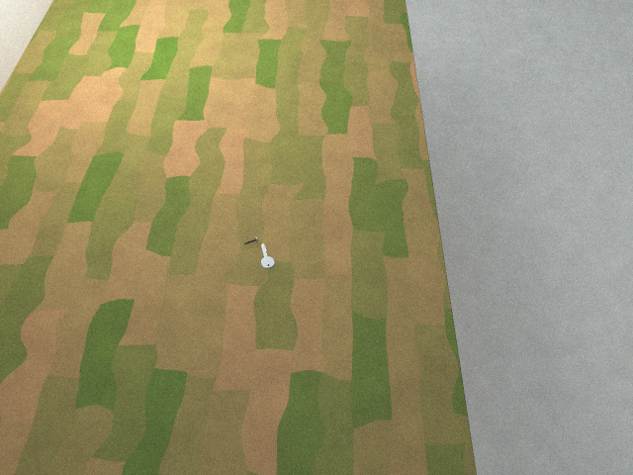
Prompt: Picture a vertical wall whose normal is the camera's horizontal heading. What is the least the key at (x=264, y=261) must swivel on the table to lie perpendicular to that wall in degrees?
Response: 16

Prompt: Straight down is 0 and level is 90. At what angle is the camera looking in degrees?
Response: 35

